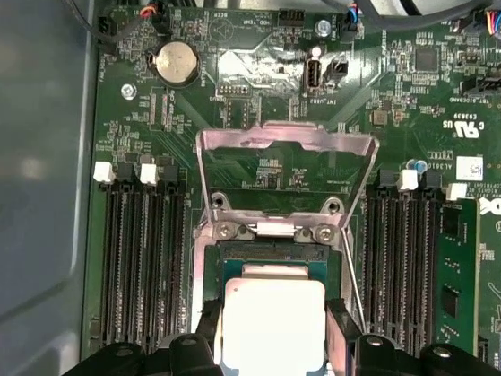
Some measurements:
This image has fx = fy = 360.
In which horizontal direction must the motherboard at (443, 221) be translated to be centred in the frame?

left

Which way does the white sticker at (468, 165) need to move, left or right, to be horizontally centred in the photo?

left

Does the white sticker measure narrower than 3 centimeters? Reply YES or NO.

YES

